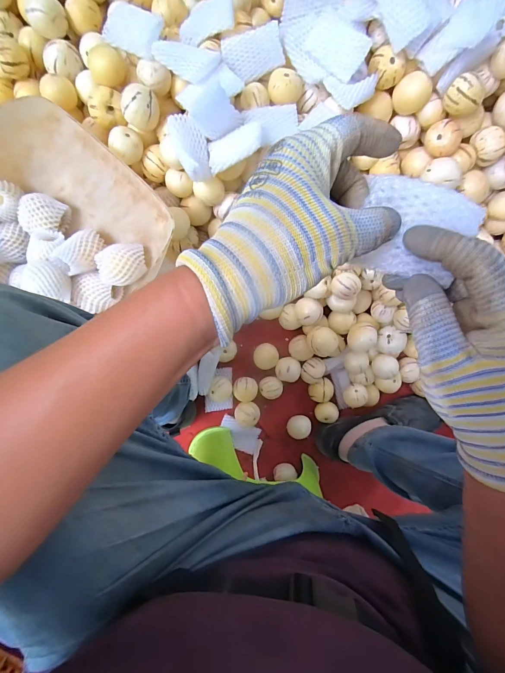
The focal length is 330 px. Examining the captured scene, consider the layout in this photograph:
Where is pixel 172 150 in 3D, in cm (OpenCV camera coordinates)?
(-11.6, -26.9, 47.5)

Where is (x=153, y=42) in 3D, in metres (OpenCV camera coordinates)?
(-0.139, -0.412, 0.460)

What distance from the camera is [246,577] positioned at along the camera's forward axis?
257 mm

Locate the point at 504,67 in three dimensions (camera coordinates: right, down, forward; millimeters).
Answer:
(363, -388, 473)

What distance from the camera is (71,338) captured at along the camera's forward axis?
6.57 inches

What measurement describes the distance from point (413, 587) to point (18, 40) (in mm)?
875

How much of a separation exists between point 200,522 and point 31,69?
0.714 metres

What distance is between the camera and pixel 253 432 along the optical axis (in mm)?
689

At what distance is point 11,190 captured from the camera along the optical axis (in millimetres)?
533

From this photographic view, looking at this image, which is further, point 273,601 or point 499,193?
point 499,193

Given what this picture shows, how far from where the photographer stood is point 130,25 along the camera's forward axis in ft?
1.521

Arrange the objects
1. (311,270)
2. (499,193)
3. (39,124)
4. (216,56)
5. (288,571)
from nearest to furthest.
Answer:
1. (311,270)
2. (288,571)
3. (216,56)
4. (39,124)
5. (499,193)

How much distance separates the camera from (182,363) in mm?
180

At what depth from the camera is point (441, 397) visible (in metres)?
0.199

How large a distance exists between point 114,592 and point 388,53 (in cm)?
71.6

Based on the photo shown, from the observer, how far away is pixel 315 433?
701 millimetres

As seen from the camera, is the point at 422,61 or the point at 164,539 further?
the point at 422,61

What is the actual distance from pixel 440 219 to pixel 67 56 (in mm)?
618

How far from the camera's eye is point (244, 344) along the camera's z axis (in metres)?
0.692

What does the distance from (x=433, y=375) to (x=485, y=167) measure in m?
0.549

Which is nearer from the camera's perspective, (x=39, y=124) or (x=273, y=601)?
(x=273, y=601)

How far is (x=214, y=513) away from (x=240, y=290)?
0.844 feet

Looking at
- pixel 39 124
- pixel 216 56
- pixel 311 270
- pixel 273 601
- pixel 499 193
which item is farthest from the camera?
pixel 499 193
